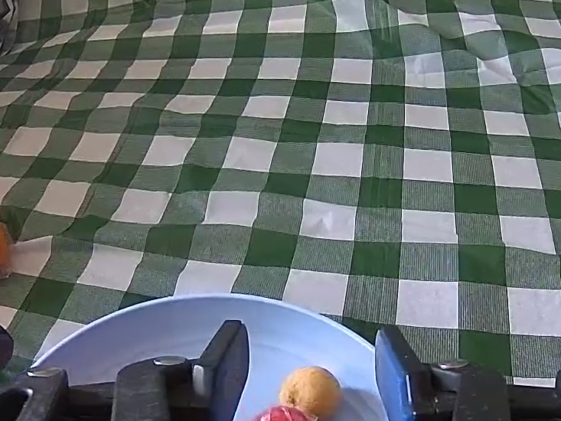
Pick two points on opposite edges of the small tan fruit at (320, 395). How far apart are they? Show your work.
Physical span ~ 2.5 cm
Endpoints: (286, 379), (340, 404)
Span in the image = sqrt((340 - 286)**2 + (404 - 379)**2) = 60 px
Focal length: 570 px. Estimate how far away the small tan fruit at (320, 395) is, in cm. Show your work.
Distance from the camera = focal length * physical span / span in the image = 570 * 2.5 / 60 = 23.8 cm
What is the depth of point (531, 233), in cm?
33.2
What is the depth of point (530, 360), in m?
0.268
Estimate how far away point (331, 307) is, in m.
0.300
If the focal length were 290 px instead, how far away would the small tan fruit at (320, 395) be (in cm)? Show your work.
Distance from the camera = focal length * physical span / span in the image = 290 * 2.5 / 60 = 12.1 cm
